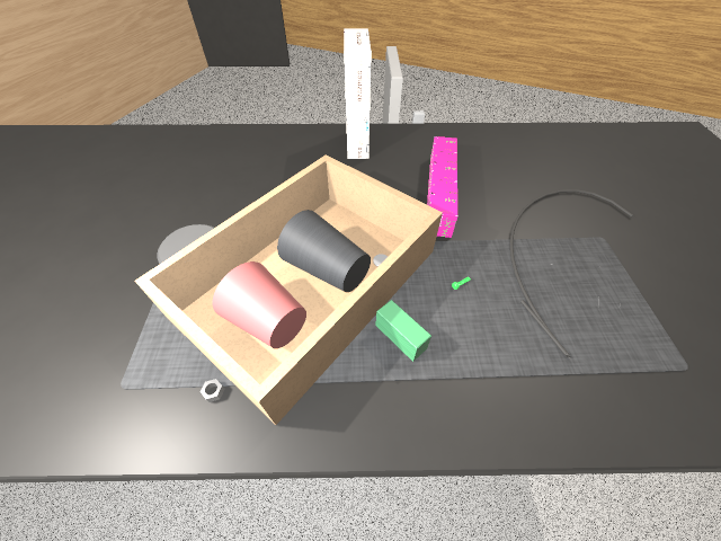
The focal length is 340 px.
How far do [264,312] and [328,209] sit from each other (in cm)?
24.3

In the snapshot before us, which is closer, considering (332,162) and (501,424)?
(501,424)

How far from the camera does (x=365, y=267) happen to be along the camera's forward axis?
42.2 centimetres

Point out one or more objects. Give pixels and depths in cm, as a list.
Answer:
- cup (322, 251): 39.8 cm
- block (402, 330): 37.1 cm
- box (357, 91): 53.6 cm

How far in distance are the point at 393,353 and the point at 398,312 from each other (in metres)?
0.048

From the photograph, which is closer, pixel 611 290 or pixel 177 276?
pixel 177 276

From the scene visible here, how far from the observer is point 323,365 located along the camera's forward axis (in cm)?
36.7

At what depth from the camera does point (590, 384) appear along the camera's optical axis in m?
0.372

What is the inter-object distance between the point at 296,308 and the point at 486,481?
1119 millimetres

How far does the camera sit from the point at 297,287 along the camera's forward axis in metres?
0.445

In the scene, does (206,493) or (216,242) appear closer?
(216,242)

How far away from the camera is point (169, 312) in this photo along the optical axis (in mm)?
338

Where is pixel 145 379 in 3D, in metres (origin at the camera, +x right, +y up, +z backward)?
(-0.235, -0.119, -0.373)

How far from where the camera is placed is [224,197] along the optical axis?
564 mm

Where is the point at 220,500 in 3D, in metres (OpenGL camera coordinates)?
(-0.449, -0.738, -1.091)

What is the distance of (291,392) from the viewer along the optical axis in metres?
0.332

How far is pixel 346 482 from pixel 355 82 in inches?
45.50

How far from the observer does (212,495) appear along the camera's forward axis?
1.100 meters
